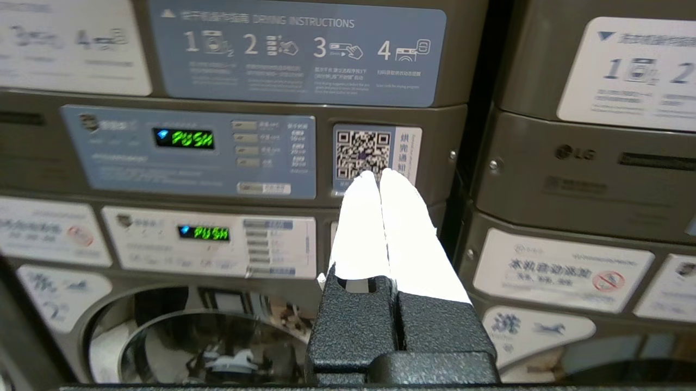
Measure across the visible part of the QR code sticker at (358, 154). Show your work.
Actual span ~ 6.1 cm
Edge pixels: (336, 154), (389, 156)
Apparent span = sqrt((389 - 336)**2 + (156 - 154)**2) = 53 px
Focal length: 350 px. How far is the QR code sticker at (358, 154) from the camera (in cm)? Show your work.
Distance = focal length * actual span / apparent span = 350 * 6.1 / 53 = 40.3 cm
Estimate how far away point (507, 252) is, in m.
0.453
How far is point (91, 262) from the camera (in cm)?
50.6
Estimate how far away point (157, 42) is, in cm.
34.7
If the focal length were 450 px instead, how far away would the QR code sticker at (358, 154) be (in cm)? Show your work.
Distance = focal length * actual span / apparent span = 450 * 6.1 / 53 = 51.8 cm
